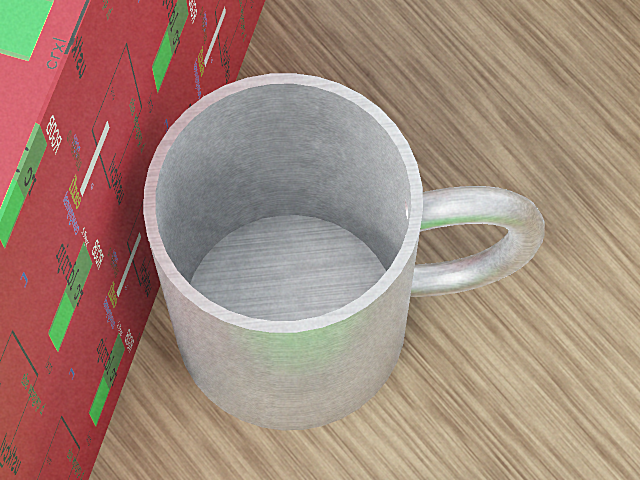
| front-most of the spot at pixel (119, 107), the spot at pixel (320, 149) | spot at pixel (119, 107) |
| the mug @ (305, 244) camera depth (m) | 0.53 |
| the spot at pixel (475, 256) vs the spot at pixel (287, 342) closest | spot at pixel (287, 342) |
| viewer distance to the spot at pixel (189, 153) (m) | 0.45 |
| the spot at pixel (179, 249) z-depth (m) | 0.49 |
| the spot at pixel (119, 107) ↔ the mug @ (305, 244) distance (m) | 0.13 |
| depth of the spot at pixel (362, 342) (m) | 0.45 |
